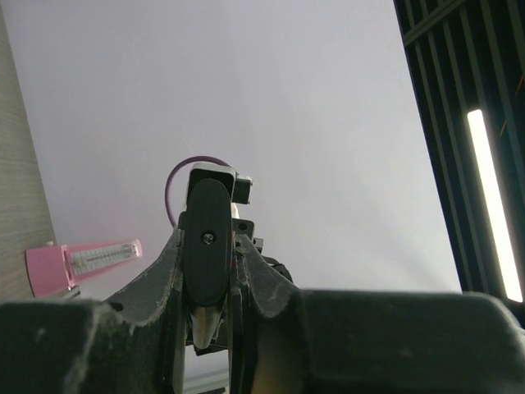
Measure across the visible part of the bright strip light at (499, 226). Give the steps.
Physical size ≈ 120.9 cm
Edge pixels: (474, 111), (515, 300)
Size in the image = √((515 - 474)² + (300 - 111)²) = 193 px
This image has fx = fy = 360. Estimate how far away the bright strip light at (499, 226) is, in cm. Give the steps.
Distance = focal length · physical size / size in the image = 360 · 120.9 / 193 = 225.5 cm
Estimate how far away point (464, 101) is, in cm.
214.6
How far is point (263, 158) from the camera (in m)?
0.857
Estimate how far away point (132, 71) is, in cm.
84.0
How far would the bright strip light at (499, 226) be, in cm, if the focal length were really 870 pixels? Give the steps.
Distance = focal length · physical size / size in the image = 870 · 120.9 / 193 = 545.0 cm
